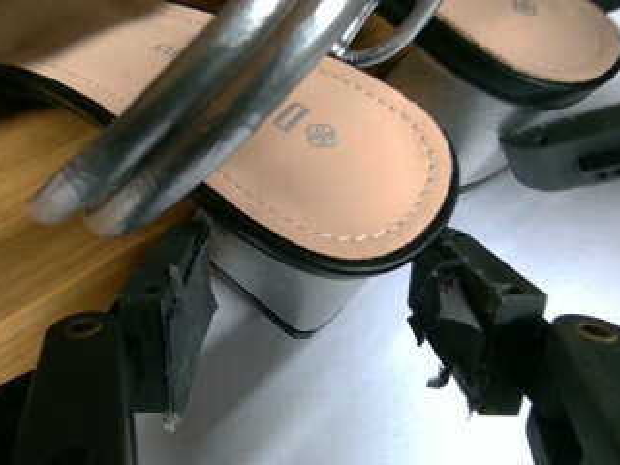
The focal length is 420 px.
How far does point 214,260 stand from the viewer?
124mm

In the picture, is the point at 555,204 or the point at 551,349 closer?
the point at 551,349

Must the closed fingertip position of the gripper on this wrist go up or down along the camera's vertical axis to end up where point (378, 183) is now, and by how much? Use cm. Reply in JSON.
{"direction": "up", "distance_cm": 1.8}

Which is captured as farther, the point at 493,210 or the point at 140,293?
the point at 493,210

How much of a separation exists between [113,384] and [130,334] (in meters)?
0.017

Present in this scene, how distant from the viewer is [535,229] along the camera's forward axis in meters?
0.177

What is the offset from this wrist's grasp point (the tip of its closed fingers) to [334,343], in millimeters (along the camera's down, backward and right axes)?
(29, -25, 7)

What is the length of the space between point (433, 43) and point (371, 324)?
89mm

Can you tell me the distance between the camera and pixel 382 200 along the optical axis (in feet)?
0.283

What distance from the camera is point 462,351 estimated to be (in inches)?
3.27

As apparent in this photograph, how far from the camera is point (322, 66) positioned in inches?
3.99

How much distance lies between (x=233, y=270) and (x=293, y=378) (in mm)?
41

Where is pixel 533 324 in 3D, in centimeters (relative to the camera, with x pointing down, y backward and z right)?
(1.6, -7.4, 3.8)

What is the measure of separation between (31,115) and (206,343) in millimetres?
100

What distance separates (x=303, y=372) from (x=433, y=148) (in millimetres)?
80

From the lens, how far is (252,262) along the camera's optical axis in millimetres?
98

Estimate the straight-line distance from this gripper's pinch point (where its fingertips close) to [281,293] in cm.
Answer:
1.4

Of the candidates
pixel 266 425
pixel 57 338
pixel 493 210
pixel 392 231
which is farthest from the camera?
pixel 493 210

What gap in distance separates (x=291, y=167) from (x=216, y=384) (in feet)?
0.246

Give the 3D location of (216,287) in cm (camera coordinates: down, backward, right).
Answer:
(1.8, -13.6, -3.1)

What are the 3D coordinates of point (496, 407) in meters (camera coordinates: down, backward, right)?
(0.032, -0.080, 0.034)

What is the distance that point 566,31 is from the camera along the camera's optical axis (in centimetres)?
12.2

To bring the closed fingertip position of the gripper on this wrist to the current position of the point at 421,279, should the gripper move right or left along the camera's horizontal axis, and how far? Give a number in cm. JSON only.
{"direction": "right", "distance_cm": 2.4}

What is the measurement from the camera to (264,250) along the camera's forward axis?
82mm

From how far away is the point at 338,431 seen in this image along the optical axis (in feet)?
0.425

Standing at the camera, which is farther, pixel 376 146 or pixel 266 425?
pixel 266 425

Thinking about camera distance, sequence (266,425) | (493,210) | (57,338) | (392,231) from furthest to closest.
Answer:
(493,210)
(266,425)
(392,231)
(57,338)
